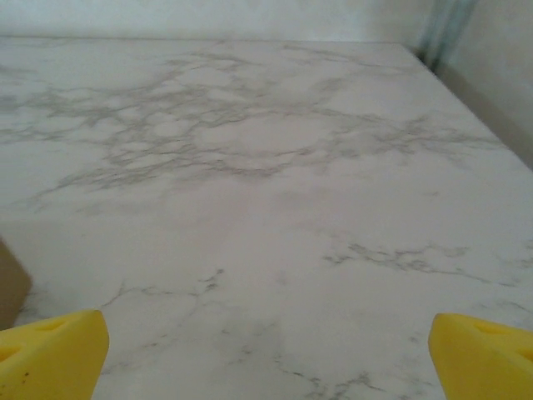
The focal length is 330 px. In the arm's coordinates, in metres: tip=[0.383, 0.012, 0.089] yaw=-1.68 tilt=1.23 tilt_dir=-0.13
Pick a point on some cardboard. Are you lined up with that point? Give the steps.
Cardboard: pixel (15, 282)
Going straight down, the gripper lands: below the image
Offset right in the image ≈ -0.124 m
Offset up in the image ≈ 0.045 m
Image right, in the arm's axes = (cos(yaw), sin(yaw)) = (cos(-1.68), sin(-1.68)) = (-0.109, -0.994)
Image up, in the arm's axes = (-sin(yaw), cos(yaw)) = (0.994, -0.109)
Move = offset right × image right + offset up × image up = -0.124 × (-0.109, -0.994) + 0.045 × (0.994, -0.109) = (0.058, 0.118) m
Target = tip + move = (0.383, 0.012) + (0.058, 0.118) = (0.441, 0.130) m
Distance to move = √(0.058² + 0.118²) = 0.131 m
Lined up (within 0.02 m)? 0.131 ≥ 0.02, so no
